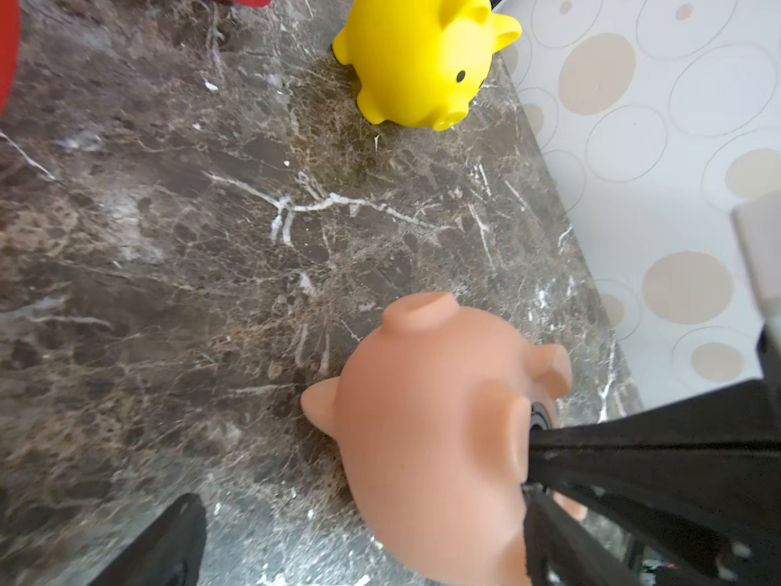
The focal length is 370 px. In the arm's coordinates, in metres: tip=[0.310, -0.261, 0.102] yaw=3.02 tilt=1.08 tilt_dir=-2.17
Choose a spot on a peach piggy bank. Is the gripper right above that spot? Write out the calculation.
Peach piggy bank: pixel (425, 407)
Where the gripper would land: (223, 504)
Error right in the image ≈ 0.041 m
Error up in the image ≈ 0.031 m
Image right, in the arm's axes = (cos(yaw), sin(yaw)) = (cos(3.02), sin(3.02)) = (-0.993, 0.121)
Image up, in the arm's axes = (-sin(yaw), cos(yaw)) = (-0.121, -0.993)
Move = error right × image right + error up × image up = 0.041 × (-0.993, 0.121) + 0.031 × (-0.121, -0.993) = (-0.044, -0.026) m
New position = tip + move = (0.310, -0.261) + (-0.044, -0.026) = (0.266, -0.287) m
Length of the move = √((-0.044)² + (-0.026)²) = 0.051 m
Lined up (within 0.02 m)? 0.051 ≥ 0.02, so no
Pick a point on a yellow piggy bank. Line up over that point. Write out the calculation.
Yellow piggy bank: pixel (421, 36)
Where the gripper would land: (223, 504)
Error right in the image ≈ 0.063 m
Error up in the image ≈ 0.264 m
Image right, in the arm's axes = (cos(yaw), sin(yaw)) = (cos(3.02), sin(3.02)) = (-0.993, 0.121)
Image up, in the arm's axes = (-sin(yaw), cos(yaw)) = (-0.121, -0.993)
Move = error right × image right + error up × image up = 0.063 × (-0.993, 0.121) + 0.264 × (-0.121, -0.993) = (-0.095, -0.255) m
New position = tip + move = (0.310, -0.261) + (-0.095, -0.255) = (0.215, -0.516) m
Length of the move = √((-0.095)² + (-0.255)²) = 0.272 m
Lined up before the move (within 0.02 m)? 0.272 ≥ 0.02, so no
